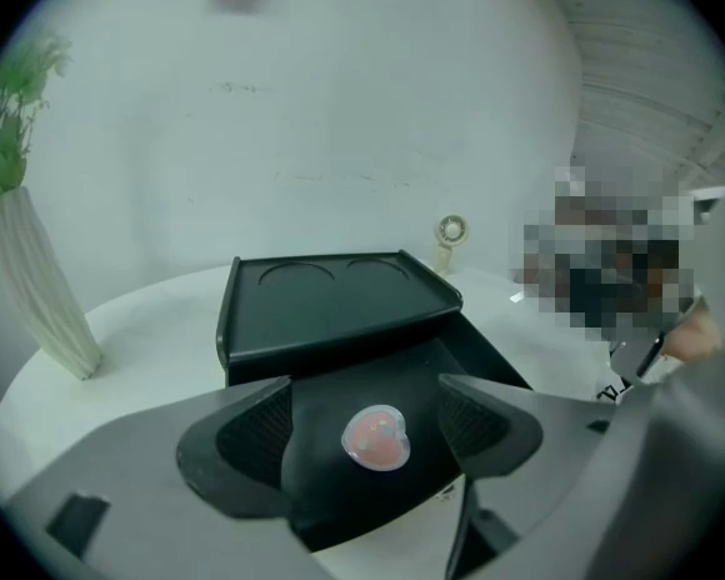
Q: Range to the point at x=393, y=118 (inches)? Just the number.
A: 12.2
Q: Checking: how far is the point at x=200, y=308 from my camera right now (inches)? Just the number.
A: 9.1
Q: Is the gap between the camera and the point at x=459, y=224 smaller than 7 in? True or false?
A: False
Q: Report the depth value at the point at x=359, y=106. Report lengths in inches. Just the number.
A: 10.8
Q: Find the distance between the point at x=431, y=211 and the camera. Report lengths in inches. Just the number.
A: 19.8
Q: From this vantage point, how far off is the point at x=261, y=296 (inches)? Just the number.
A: 6.8
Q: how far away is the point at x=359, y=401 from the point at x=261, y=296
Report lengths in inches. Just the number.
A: 5.4
